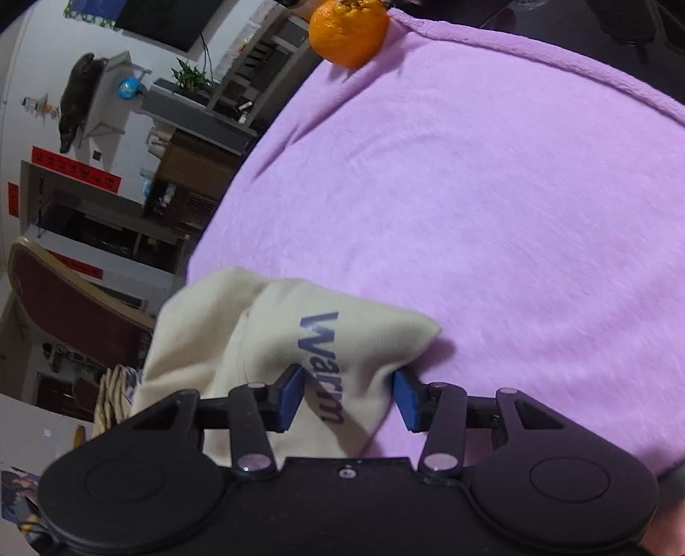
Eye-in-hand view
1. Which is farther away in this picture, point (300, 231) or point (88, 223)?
point (88, 223)
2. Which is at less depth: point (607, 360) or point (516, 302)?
point (607, 360)
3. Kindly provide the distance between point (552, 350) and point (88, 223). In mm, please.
4906 millimetres
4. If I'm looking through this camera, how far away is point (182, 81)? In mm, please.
1649 millimetres
